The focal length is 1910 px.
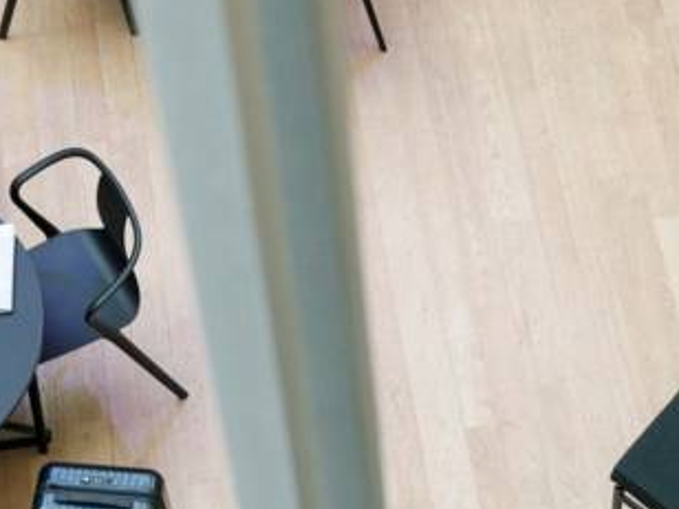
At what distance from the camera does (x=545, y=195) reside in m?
6.06

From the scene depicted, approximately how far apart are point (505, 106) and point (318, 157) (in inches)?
214

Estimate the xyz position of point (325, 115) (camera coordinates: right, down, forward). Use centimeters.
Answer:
(-1, -6, 84)

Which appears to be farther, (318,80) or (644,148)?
(644,148)

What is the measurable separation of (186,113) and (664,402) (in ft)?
16.4

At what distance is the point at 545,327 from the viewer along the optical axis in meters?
5.80

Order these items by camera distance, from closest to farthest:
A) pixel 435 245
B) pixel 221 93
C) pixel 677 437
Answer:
1. pixel 221 93
2. pixel 677 437
3. pixel 435 245

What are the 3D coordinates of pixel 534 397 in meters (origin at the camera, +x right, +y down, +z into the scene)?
(0.57, 0.42, 5.68)

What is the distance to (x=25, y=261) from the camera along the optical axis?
209 inches

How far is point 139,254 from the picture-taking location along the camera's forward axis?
5.61 meters

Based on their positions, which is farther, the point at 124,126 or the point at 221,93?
the point at 124,126

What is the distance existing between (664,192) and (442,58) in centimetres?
88

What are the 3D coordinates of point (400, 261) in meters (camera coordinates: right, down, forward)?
(0.19, 0.02, 5.96)

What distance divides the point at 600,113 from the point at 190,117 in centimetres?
550

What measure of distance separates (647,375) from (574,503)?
0.48 m

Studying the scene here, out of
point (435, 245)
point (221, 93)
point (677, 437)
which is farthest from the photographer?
point (435, 245)

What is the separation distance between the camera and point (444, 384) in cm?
571

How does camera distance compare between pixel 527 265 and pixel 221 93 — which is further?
pixel 527 265

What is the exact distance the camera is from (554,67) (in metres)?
6.33

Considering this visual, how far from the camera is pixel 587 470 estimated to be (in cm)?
555

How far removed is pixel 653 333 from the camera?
5.79 meters

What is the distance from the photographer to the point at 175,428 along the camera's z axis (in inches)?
224

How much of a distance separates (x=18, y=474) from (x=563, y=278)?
1758 mm
